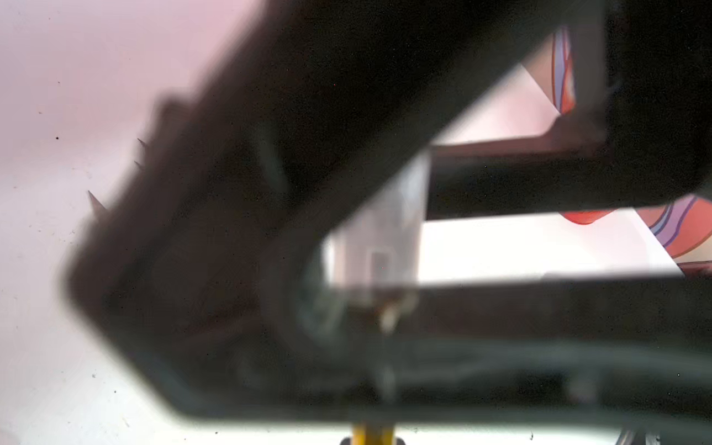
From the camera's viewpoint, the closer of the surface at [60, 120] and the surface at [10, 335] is the surface at [10, 335].
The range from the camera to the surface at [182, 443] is 0.25m.
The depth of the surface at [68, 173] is 0.30m.
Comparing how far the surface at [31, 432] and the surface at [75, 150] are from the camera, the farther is the surface at [75, 150].
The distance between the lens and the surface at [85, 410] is 0.24m.
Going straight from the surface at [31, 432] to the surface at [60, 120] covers 0.22m.
